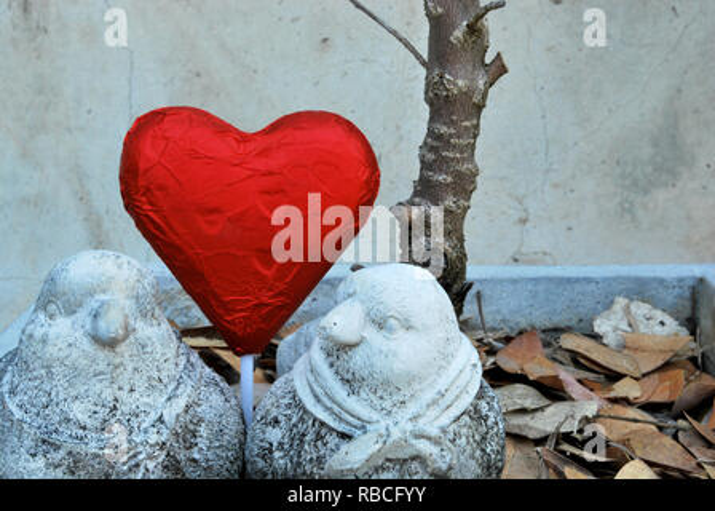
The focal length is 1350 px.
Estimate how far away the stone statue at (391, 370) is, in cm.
42.2
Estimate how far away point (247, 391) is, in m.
0.48
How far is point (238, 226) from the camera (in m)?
0.46
